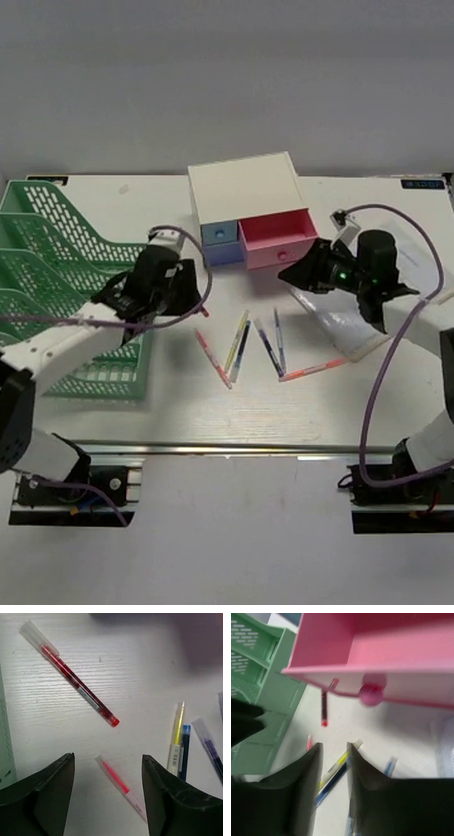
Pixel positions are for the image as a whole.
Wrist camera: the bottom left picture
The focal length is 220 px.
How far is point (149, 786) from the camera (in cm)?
10.7
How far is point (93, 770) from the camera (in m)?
0.248
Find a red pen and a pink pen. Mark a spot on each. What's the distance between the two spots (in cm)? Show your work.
Red pen: at (72, 682), depth ~ 23.5 cm
Pink pen: at (122, 786), depth ~ 25.3 cm
Offset in the image plane ~ 12.7 cm
Depth offset = 25.3 - 23.5 = 1.8 cm
Total distance = sqrt(offset in the image plane**2 + depth offset**2) = sqrt(12.7**2 + 1.8**2) = 12.8 cm
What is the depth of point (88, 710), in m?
0.244
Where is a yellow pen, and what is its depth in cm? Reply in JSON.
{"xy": [178, 733], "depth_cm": 26.7}
